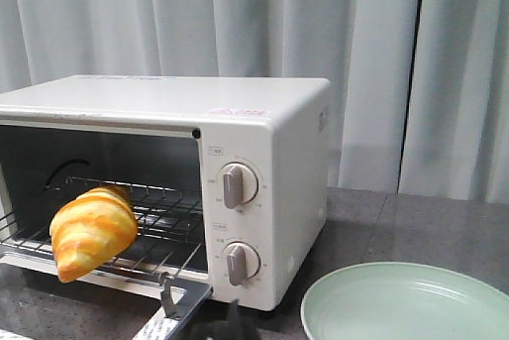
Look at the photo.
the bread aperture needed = 8 cm
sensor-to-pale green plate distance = 44 cm
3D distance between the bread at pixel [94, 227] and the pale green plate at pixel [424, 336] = 31 cm
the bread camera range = 44 cm
